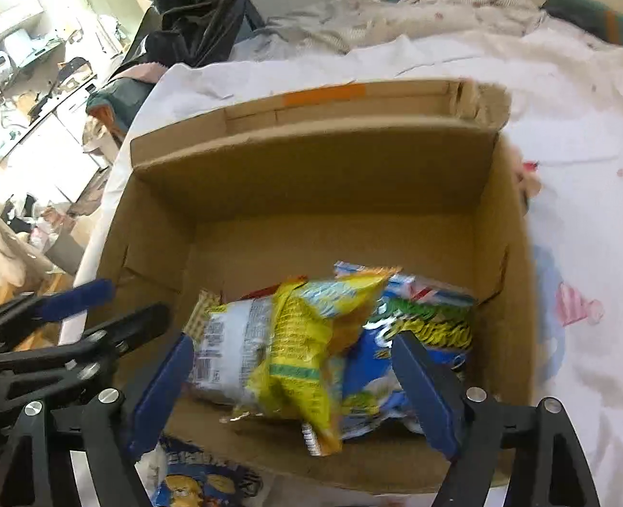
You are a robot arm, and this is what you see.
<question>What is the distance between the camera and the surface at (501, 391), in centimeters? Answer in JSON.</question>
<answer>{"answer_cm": 12.2}</answer>
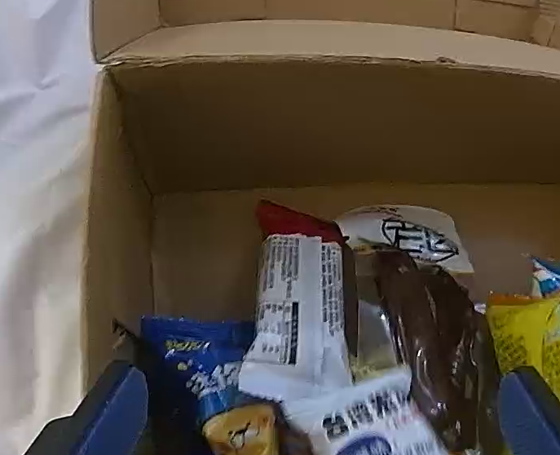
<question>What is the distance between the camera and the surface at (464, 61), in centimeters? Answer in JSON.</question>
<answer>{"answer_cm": 17.3}</answer>
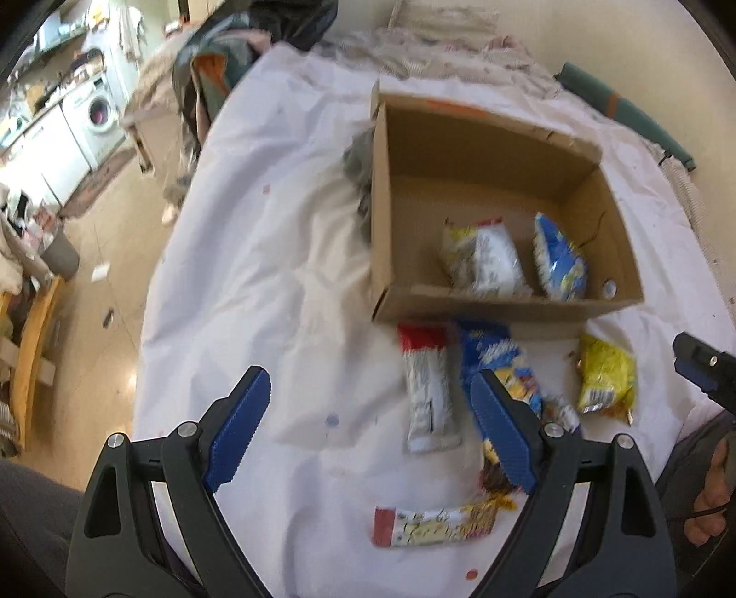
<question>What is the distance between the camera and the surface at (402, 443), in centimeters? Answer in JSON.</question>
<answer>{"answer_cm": 20.1}</answer>
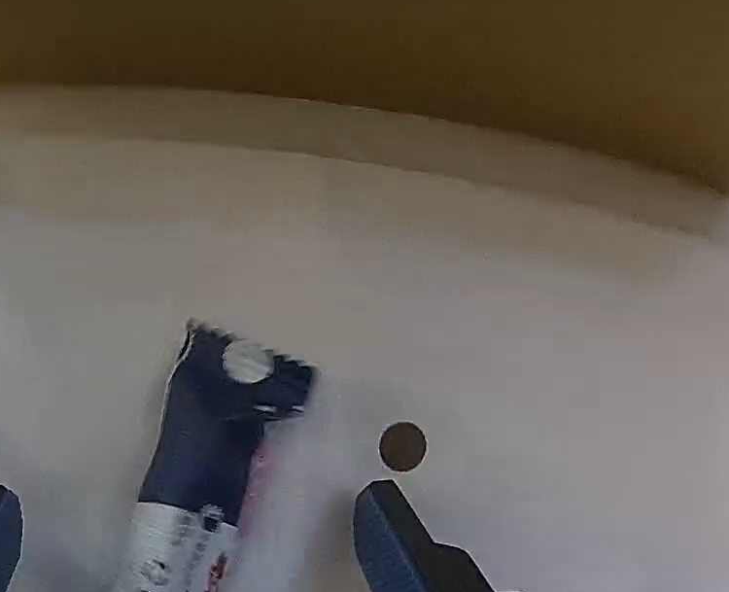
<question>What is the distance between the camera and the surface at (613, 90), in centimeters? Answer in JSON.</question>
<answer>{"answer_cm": 11.5}</answer>
